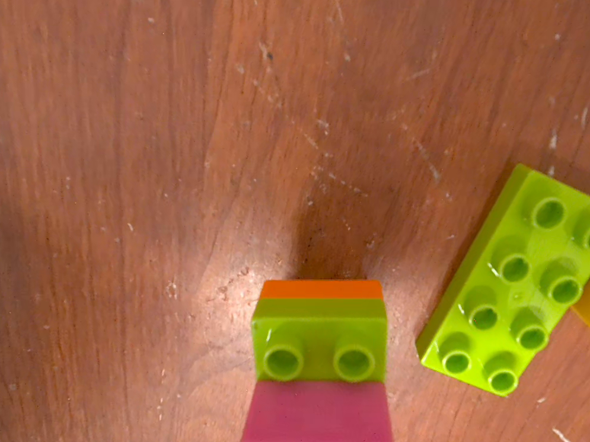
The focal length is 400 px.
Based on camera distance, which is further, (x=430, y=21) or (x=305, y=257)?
(x=305, y=257)

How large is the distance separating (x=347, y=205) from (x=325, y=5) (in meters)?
0.05

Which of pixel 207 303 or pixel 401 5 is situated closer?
pixel 401 5

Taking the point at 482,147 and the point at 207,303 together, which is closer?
the point at 482,147

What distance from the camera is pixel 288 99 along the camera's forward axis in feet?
0.37

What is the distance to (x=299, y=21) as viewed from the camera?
108mm

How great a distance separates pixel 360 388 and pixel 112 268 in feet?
0.29

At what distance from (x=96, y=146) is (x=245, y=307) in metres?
0.06

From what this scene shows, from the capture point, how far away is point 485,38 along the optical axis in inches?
4.09

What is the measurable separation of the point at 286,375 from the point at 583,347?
106 mm

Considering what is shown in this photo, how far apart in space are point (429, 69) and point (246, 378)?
0.362 feet

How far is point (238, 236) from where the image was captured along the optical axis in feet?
0.41

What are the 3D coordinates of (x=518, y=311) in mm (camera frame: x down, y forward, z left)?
(25, 111, -66)

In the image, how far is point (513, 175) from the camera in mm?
110

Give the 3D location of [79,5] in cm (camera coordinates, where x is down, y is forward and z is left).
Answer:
(-5.1, 11.4, 5.5)

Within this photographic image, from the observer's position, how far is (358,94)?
0.364 feet

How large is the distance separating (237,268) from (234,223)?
1.4 cm

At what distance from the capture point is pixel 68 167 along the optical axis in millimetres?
126

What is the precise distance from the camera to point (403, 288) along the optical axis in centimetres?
12.5

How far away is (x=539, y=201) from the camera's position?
4.01 inches

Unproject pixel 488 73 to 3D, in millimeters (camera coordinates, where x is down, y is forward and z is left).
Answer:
(-36, 106, -52)
